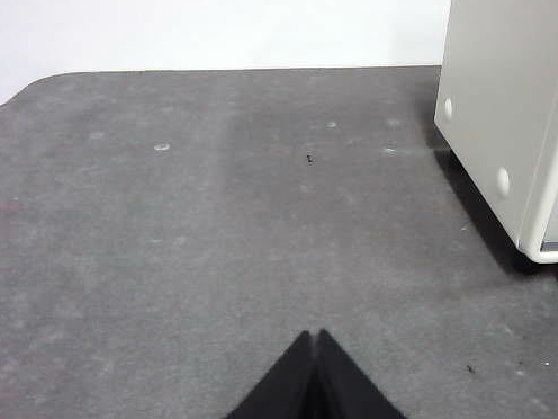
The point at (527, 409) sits 9.3 inches from the camera.
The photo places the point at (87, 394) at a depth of 10.3 inches.
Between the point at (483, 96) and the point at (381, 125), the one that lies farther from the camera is the point at (381, 125).
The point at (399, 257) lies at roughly 13.5 inches from the camera.
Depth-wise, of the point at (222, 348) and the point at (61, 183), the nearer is the point at (222, 348).
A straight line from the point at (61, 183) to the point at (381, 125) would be 12.3 inches long.
